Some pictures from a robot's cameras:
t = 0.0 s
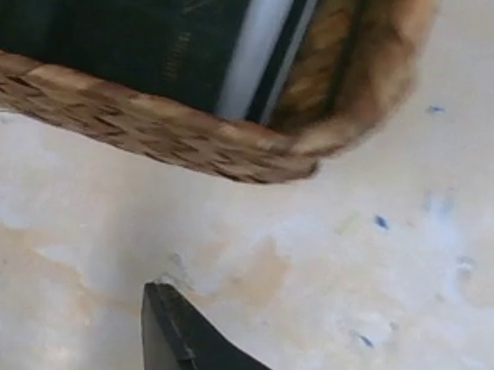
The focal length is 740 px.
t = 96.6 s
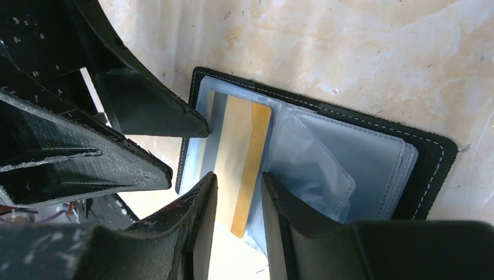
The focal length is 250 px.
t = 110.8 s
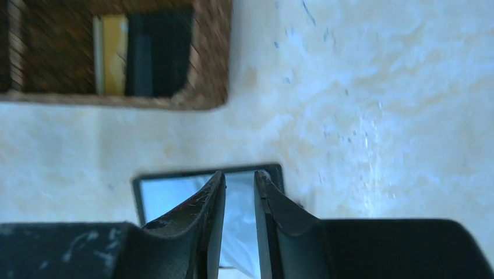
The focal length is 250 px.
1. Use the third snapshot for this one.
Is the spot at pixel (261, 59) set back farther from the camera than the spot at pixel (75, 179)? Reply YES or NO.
NO
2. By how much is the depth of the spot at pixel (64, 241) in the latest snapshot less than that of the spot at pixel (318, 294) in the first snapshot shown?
18.9 cm
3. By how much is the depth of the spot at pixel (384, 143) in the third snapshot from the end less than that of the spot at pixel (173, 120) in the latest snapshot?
3.5 cm
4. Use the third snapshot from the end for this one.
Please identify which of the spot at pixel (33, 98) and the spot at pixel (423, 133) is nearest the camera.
The spot at pixel (33, 98)
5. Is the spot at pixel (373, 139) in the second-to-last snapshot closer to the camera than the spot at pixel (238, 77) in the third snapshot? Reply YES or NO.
YES
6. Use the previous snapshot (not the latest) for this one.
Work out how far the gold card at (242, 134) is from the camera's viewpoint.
About 15.6 cm
